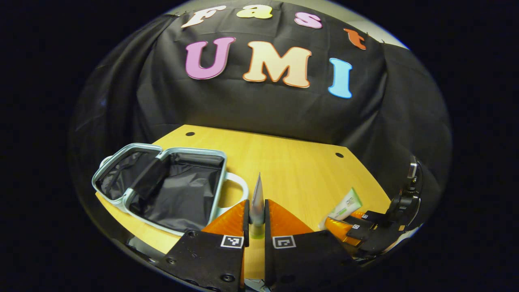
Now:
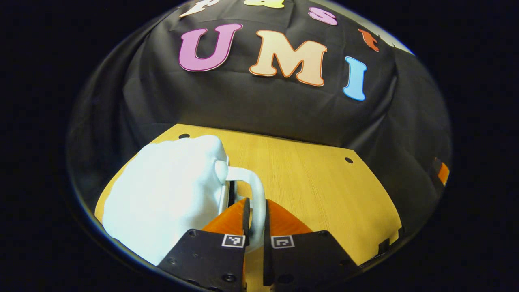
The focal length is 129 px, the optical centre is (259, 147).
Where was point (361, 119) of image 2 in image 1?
[352, 116]
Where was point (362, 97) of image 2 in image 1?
[349, 95]
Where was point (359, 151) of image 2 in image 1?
[352, 147]
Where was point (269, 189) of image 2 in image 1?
[253, 173]
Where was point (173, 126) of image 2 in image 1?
[180, 127]
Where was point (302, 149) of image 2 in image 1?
[293, 145]
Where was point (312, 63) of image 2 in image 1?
[298, 68]
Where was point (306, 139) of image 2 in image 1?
[298, 137]
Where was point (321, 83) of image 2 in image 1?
[307, 85]
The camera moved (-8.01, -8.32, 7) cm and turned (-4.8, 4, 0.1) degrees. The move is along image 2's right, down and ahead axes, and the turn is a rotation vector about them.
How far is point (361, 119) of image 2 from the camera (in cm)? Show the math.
Same point in image 1: (352, 116)
Lens distortion: too large to triangulate
Depth: about 58.7 cm
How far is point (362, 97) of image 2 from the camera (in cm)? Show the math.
Same point in image 1: (349, 95)
Lens distortion: too large to triangulate
Depth: about 50.0 cm
